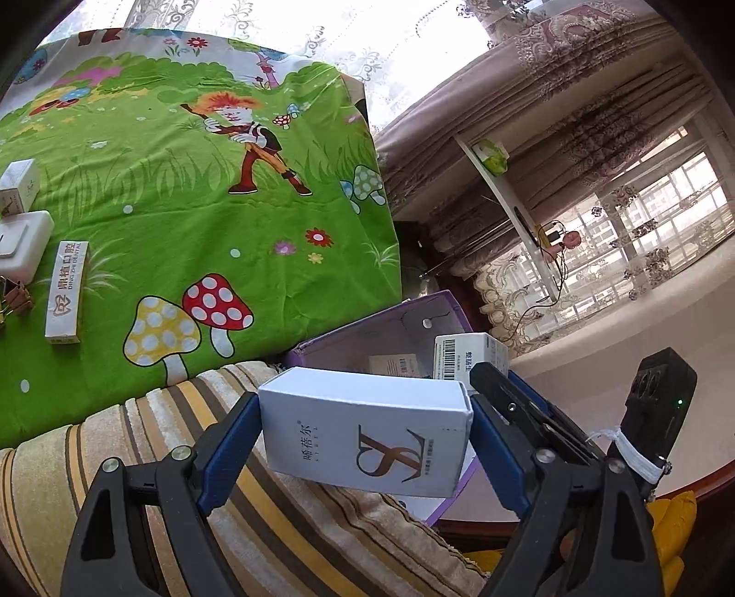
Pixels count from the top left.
1. Is the white carton at (368, 432) less than 0.04 meters away from where the picture was taken?
no
2. Is pixel (439, 440) less than 0.05 meters away from where the picture was taken?
no
3. Is pixel (437, 177) less than 2 meters away from where the picture was taken?
yes
4. Is pixel (208, 419) less than 0.3 meters away from where the picture was taken?
yes
5. Is pixel (247, 447) less than 0.22 meters away from where the picture was taken?
yes
6. Is pixel (161, 439) less than 0.07 meters away from where the picture was taken?
no
